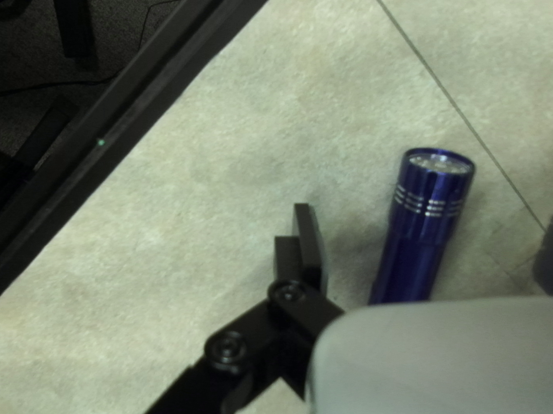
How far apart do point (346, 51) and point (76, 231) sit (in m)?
0.123

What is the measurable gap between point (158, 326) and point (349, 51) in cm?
14.5

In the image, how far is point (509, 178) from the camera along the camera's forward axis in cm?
18.2

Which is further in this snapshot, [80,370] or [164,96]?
[80,370]

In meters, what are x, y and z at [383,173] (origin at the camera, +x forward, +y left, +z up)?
(0.170, -0.043, 0.014)

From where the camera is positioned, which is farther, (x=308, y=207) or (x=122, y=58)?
(x=122, y=58)

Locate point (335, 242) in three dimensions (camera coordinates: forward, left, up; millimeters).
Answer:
(183, -26, -16)

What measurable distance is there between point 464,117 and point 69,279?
174 millimetres

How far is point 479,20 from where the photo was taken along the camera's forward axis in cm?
14.7

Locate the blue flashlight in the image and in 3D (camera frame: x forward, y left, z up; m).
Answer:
[423, 230], at (0.158, -0.055, -0.009)

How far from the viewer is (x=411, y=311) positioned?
0.081 m

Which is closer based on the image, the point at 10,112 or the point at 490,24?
the point at 490,24

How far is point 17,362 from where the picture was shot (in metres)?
0.188

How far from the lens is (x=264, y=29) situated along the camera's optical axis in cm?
13.6

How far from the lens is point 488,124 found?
0.548 feet

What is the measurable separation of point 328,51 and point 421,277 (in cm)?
9.6

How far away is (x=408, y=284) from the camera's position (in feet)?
0.564

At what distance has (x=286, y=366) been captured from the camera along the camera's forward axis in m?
0.108
